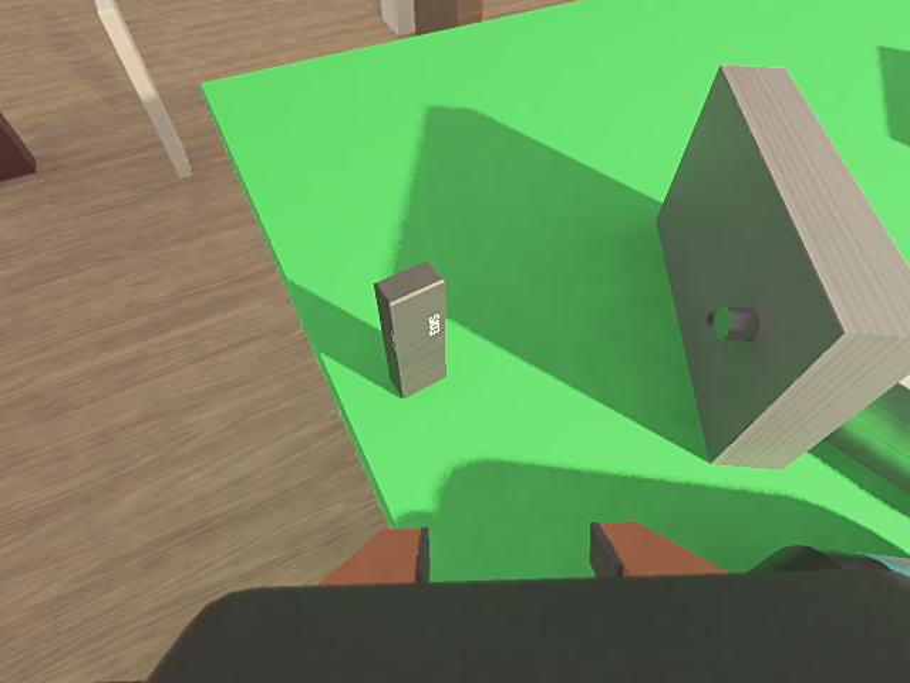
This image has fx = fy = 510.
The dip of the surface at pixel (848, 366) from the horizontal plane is 90 deg.
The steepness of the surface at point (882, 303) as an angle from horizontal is 0 deg.
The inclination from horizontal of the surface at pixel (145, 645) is 0 deg.
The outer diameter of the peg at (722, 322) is 1.2 cm.
